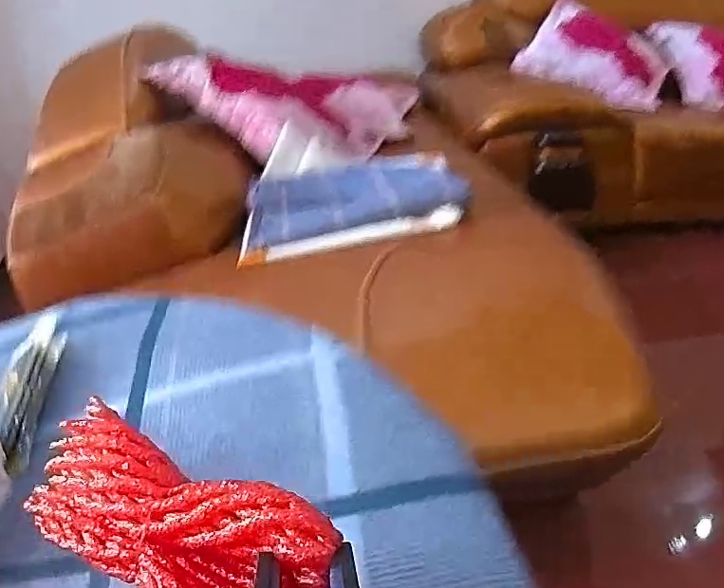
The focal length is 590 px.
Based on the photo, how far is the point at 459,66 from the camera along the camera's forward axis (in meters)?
2.008

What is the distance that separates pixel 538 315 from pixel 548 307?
0.021 m

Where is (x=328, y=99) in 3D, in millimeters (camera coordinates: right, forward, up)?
(-77, 1514, 526)

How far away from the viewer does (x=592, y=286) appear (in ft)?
2.538

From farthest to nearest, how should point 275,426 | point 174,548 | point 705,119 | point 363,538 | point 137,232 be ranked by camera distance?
point 705,119, point 137,232, point 275,426, point 363,538, point 174,548

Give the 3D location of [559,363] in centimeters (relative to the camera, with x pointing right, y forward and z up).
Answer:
(24.1, 68.5, -7.6)

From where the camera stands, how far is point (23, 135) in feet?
7.139

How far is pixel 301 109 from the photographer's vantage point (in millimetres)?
1288

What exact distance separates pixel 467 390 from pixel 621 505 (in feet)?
1.537

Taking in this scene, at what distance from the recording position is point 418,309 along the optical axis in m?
0.765

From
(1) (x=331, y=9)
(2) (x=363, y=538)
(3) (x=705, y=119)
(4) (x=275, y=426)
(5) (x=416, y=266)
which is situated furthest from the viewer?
(1) (x=331, y=9)

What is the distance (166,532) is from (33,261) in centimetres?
101.0

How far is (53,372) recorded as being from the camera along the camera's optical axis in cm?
33.3

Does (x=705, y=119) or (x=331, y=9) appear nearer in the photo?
(x=705, y=119)

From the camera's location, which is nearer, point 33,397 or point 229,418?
point 229,418

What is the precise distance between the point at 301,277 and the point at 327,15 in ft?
5.691

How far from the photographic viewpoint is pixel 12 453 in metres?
0.277

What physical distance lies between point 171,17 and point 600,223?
1.758 meters

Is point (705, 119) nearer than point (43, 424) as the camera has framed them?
No

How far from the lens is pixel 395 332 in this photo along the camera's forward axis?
2.403ft

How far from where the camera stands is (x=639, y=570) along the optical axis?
30.72 inches

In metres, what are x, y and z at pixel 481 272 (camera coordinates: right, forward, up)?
(0.168, 0.818, 0.034)

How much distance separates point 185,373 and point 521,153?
1429mm
